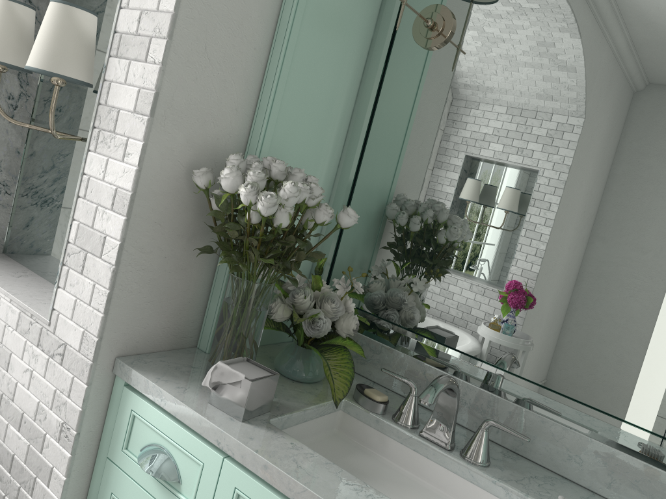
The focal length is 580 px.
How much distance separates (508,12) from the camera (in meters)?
1.78

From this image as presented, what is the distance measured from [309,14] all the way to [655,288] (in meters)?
1.25

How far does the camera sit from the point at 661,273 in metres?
1.50

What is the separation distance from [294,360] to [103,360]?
0.54 m

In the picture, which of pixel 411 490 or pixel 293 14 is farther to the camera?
pixel 293 14

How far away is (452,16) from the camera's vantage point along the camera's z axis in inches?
73.6

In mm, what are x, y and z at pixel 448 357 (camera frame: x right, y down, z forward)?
(359, 412, 1792)

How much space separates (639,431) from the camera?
4.88 feet

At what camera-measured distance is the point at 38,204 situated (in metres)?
2.09

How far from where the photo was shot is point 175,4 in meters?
1.45

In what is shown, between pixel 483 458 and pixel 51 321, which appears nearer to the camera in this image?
pixel 483 458

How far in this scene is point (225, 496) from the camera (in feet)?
4.37

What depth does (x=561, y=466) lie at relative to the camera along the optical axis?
62.4 inches

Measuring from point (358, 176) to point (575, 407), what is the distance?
3.28 ft

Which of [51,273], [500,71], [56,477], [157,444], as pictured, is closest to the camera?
[157,444]

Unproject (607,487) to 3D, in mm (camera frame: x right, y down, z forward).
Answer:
(723, 691, 1517)

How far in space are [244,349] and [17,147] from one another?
4.12ft

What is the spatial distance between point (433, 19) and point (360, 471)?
4.62ft

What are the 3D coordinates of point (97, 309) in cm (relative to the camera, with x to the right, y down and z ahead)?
(-63, 23, 154)

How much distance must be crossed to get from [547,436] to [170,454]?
1022mm

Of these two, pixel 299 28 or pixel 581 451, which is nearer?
pixel 581 451

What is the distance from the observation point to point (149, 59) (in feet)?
4.88

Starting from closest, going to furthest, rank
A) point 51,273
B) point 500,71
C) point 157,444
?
point 157,444, point 500,71, point 51,273
